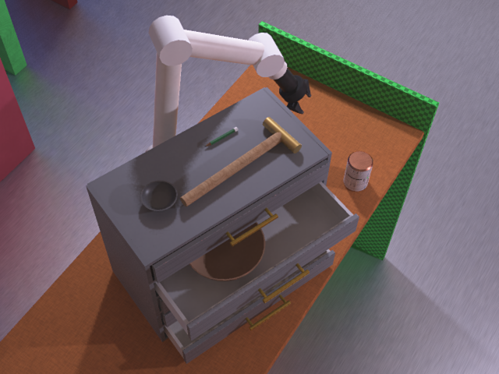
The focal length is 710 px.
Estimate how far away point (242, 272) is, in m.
1.653
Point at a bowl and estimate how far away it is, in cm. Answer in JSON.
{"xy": [159, 195], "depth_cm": 159.6}
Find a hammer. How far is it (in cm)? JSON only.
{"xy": [244, 160], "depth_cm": 163.0}
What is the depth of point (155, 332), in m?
1.859
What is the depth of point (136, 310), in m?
1.894
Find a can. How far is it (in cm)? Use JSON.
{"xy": [358, 171], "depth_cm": 203.2}
